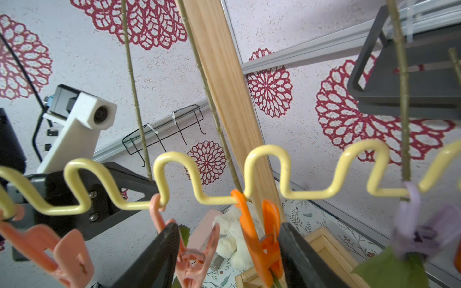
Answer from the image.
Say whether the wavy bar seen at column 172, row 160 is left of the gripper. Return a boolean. true
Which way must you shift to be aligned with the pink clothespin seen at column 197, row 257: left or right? Looks like left.
